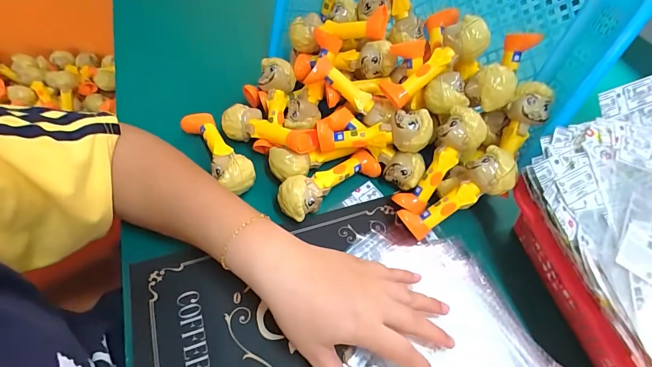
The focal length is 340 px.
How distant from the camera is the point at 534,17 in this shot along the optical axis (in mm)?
378

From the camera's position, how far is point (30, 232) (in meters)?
0.26

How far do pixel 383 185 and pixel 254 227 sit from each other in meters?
0.19

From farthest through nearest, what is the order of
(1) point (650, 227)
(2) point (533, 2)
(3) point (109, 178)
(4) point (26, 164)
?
1. (2) point (533, 2)
2. (1) point (650, 227)
3. (3) point (109, 178)
4. (4) point (26, 164)

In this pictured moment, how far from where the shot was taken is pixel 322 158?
1.328 ft

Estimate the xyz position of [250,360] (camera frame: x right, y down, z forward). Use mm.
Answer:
(-65, 153, 296)

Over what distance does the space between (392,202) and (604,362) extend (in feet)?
0.75

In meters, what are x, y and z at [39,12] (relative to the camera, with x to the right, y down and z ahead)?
(-0.613, -0.365, 0.734)

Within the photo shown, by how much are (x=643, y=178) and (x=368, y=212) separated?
266 millimetres

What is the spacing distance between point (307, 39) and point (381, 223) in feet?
0.80

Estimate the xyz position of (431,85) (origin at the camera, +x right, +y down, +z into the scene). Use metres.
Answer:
(0.117, -0.109, 0.380)

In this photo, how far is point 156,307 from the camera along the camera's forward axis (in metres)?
0.31

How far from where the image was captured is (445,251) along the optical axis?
1.178 ft

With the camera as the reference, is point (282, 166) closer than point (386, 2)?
Yes

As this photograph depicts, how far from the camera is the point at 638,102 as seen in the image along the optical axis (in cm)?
36.9

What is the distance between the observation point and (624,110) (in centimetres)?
36.4

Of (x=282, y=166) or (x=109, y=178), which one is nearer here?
(x=109, y=178)

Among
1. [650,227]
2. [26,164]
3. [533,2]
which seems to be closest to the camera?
[26,164]

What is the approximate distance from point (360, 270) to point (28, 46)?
0.98 meters

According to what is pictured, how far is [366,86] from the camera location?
16.85 inches

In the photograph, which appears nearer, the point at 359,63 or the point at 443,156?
the point at 443,156

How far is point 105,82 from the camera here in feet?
2.63

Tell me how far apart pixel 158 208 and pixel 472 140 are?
306 mm
